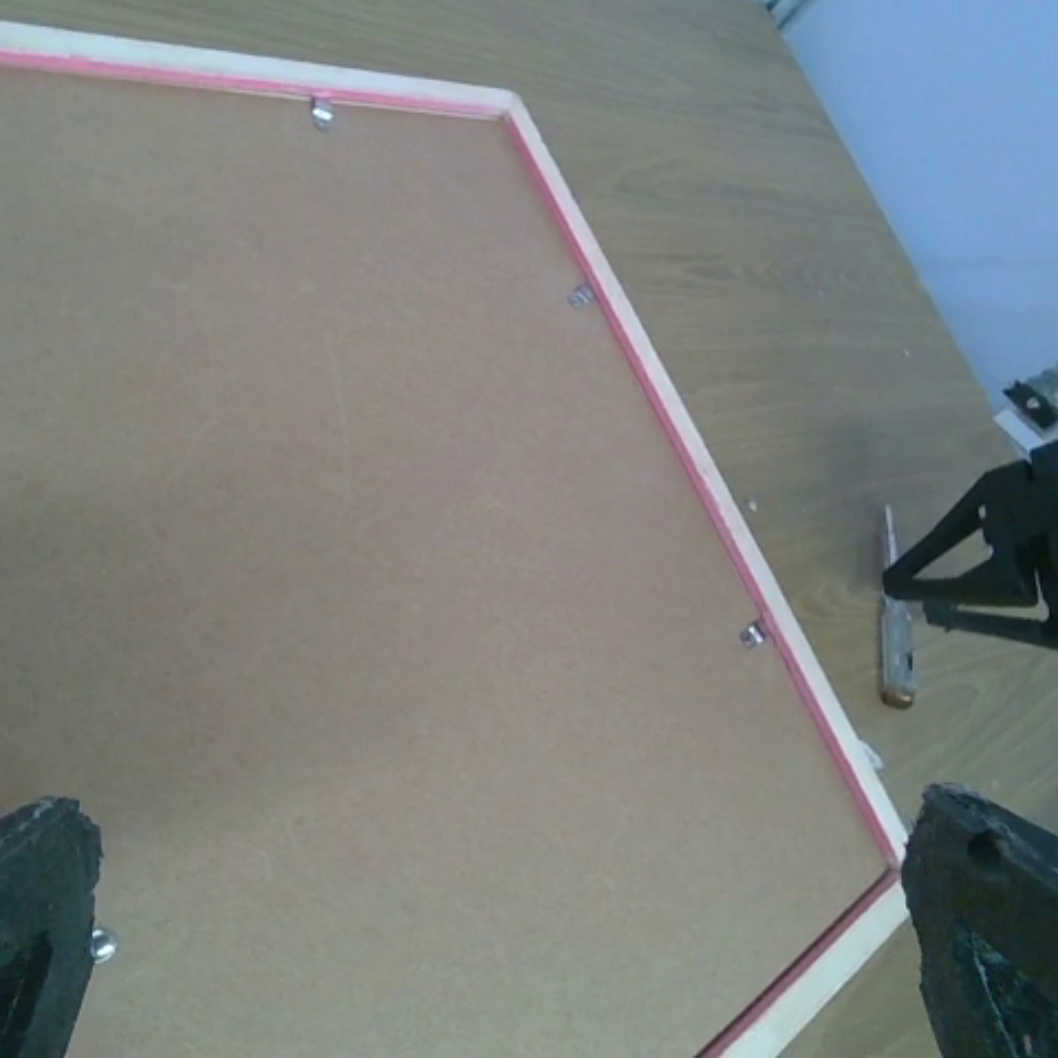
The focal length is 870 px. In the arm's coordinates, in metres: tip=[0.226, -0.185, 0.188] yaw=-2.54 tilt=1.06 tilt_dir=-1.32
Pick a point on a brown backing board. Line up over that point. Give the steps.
Brown backing board: at (325, 567)
Going straight down, the gripper lands at: (152, 953)
Offset right in the image ≈ 0.036 m
Offset up in the image ≈ 0.122 m
Image right, in the arm's axes = (cos(yaw), sin(yaw)) = (cos(-2.54), sin(-2.54)) = (-0.824, -0.566)
Image up, in the arm's axes = (-sin(yaw), cos(yaw)) = (0.566, -0.824)
Move = offset right × image right + offset up × image up = 0.036 × (-0.824, -0.566) + 0.122 × (0.566, -0.824) = (0.039, -0.121) m
New position = tip + move = (0.226, -0.185) + (0.039, -0.121) = (0.265, -0.306) m
Distance to move = √(0.039² + (-0.121)²) = 0.127 m
Lined up already (within 0.02 m)? 0.127 ≥ 0.02, so no
